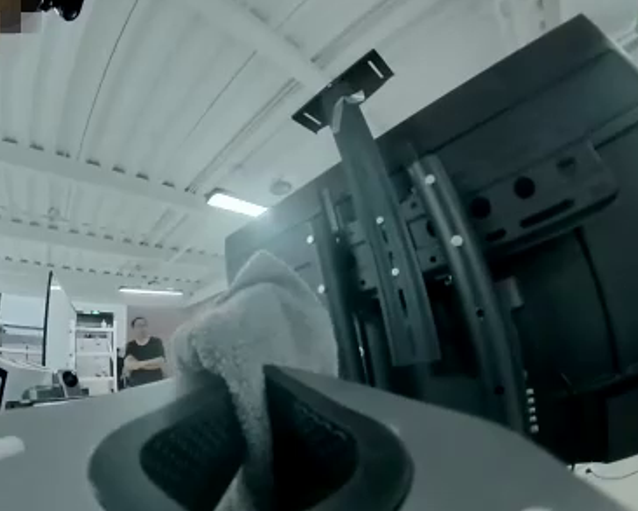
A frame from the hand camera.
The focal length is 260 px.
**Question:** How far away from the viewer does point (156,65) sit (centimetres)?
**Answer:** 115.8

**Question:** Point (457,18) is how far from the camera (centimetres)?
**Answer:** 134.1

**Question:** Depth reading at point (384,190) (centimetres)?
**Answer:** 44.7

**Question:** Let me check the distance from point (384,190) to point (60,347). Measure in centimetres.
**Answer:** 175.9

